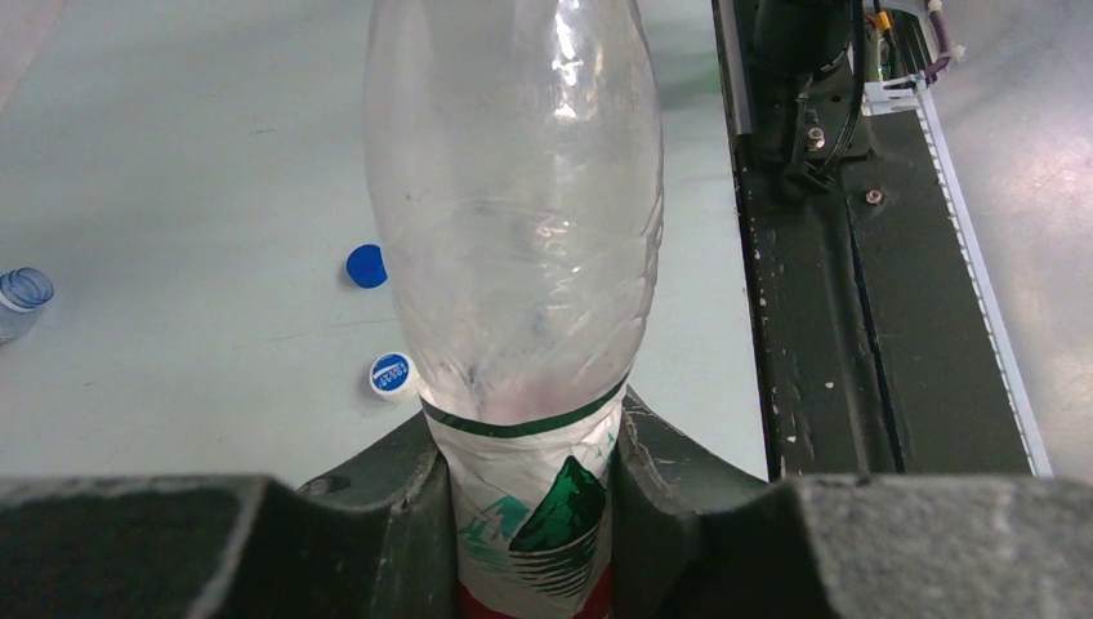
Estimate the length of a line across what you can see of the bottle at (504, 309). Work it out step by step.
True span ≈ 4.1 cm
Opposite edges: (397, 309), (650, 309)
Span in pixels = 650 − 397 = 253 px
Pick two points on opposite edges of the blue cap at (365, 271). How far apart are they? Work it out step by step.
True span ≈ 3.1 cm
Opposite edges: (360, 247), (370, 288)
Span in pixels = √((370 − 360)² + (288 − 247)²) = 42 px
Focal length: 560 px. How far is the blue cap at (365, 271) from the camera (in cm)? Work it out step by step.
Depth = focal length × true span ÷ span in pixels = 560 × 3.1 ÷ 42 = 41.3 cm
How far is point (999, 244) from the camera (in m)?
0.327
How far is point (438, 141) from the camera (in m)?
0.077
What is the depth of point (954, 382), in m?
0.296
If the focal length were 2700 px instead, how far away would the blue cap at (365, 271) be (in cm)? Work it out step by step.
Depth = focal length × true span ÷ span in pixels = 2700 × 3.1 ÷ 42 = 199.3 cm
